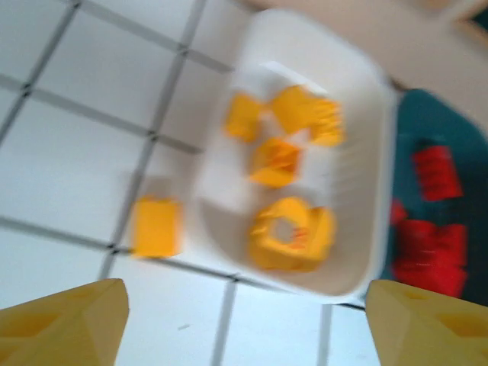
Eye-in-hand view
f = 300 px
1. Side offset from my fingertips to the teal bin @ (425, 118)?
That's 8.5 inches right.
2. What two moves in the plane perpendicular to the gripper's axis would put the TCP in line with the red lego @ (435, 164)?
Move 9.1 inches right and 2.6 inches down.
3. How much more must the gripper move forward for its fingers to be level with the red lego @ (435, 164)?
That'd be 10.6 inches.
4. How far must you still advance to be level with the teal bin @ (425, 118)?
11.3 inches in the pointing direction.
